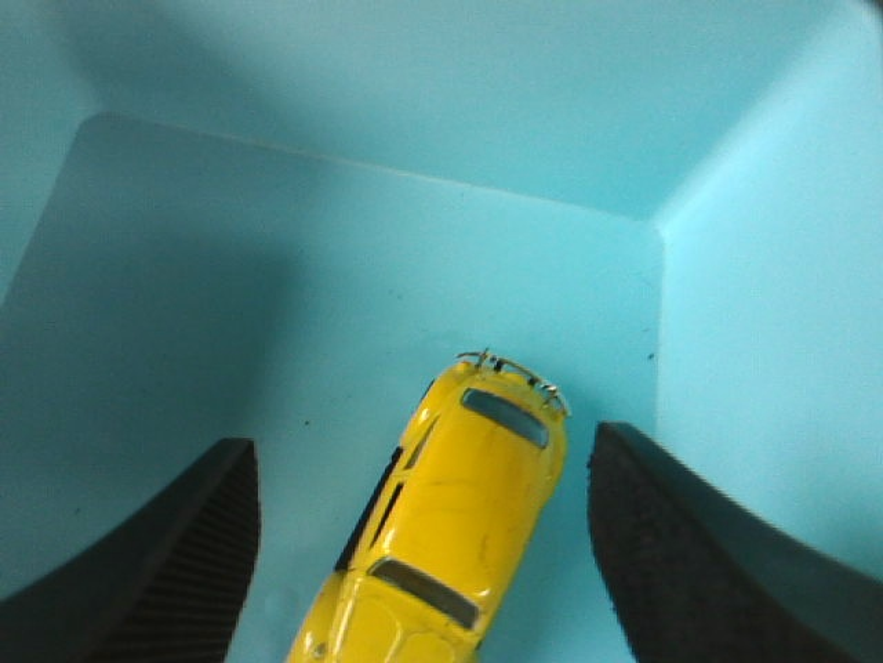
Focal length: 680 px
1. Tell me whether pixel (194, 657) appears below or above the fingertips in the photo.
below
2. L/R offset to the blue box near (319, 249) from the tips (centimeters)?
4.1 cm to the left
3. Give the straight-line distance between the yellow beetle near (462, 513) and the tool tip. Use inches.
2.9 in
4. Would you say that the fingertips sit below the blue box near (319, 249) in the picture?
yes
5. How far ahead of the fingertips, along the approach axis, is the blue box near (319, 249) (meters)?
0.133 m
